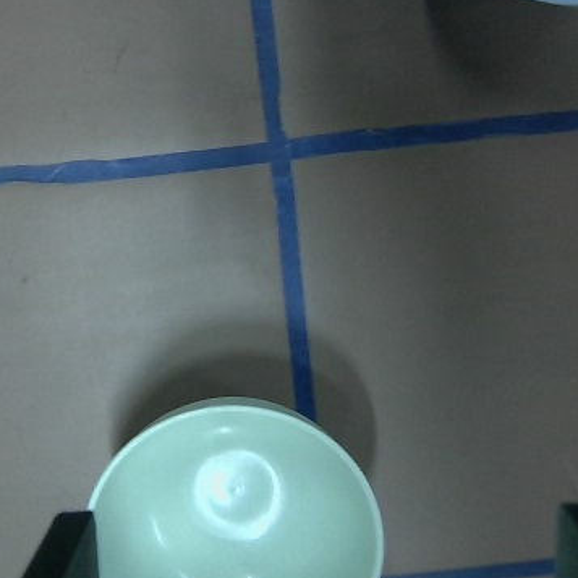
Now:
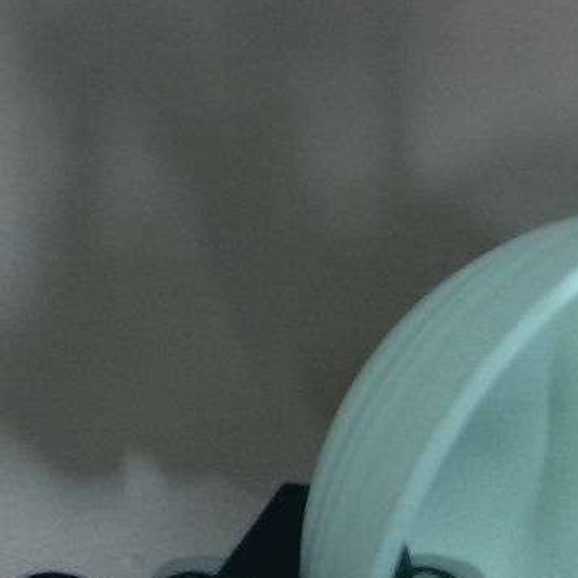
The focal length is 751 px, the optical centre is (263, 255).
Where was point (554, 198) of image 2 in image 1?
[250, 377]
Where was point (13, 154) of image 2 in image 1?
[14, 360]
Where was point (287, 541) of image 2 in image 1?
on the gripper
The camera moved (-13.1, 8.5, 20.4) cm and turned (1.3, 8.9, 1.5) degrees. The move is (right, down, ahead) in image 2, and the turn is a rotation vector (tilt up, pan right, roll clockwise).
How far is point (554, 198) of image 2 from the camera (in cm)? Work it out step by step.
Match in image 1: (250, 377)
Lens distortion: small
With the camera's turn undone = (250, 377) rotated by (-1.3, -8.9, -1.5) degrees = (135, 398)
Disparity in x = 135 - 554 = -419 px
Pixels from centre = 135 - 263 = -128 px
Depth = (focal length × move right - pixels from centre × move ahead) / disparity = (751 × (-13.1) - (-128) × 20.4) / (-419) = (-9838.1 - (-2611.2)) / (-419) = -7226.9 / (-419) = 17.2 cm
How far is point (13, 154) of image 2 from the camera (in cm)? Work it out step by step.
Match in image 1: (14, 360)
Lens distortion: small
With the camera's turn undone = (14, 360) rotated by (-1.3, -8.9, -1.5) degrees = (-122, 394)
Disparity in y = 394 - 154 = 240 px
Pixels from centre = 394 - 255 = 139 px
Depth = (focal length × move down - pixels from centre × move ahead) / disparity = (751 × 8.5 - 139 × 20.4) / 240 = (6383.5 - 2835.6) / 240 = 3547.9 / 240 = 14.8 cm
